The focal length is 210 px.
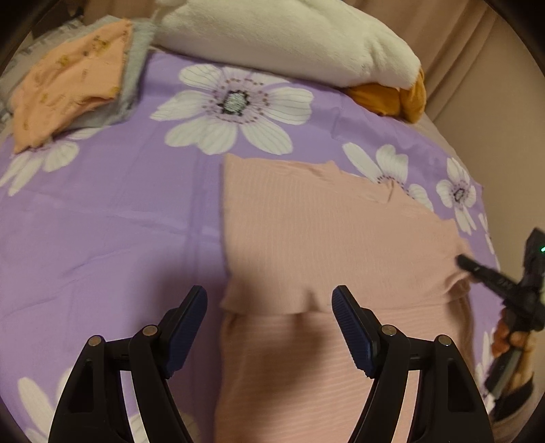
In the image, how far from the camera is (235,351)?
12.8 cm

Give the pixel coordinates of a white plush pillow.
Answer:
(290,37)

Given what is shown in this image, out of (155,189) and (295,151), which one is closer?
(155,189)

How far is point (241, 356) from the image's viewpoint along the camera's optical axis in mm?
127

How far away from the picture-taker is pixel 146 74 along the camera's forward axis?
23.1 centimetres

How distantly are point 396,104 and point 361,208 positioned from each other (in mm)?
281

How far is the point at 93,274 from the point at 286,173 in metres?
0.220

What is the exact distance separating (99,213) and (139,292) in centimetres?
9.2

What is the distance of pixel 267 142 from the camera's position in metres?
0.260

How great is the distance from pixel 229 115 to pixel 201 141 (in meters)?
0.081

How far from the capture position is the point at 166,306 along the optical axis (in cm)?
13.3

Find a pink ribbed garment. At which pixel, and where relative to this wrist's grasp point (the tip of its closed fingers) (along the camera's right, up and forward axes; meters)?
(324, 239), offset (0.051, 0.030, 0.070)

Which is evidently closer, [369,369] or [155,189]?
[369,369]

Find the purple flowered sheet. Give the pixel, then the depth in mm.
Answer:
[102, 222], 147 mm

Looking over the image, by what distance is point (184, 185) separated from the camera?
18.9cm

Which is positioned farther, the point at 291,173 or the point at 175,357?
the point at 291,173

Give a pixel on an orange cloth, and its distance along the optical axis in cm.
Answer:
[392, 99], 30.1 cm

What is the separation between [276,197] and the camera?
209mm

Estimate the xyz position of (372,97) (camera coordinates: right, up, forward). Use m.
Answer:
(0.190, 0.258, 0.302)

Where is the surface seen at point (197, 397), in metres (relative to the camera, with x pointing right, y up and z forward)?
(-0.051, -0.112, 0.106)

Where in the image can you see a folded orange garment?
(68, 82)

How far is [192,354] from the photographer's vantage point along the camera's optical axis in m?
0.122
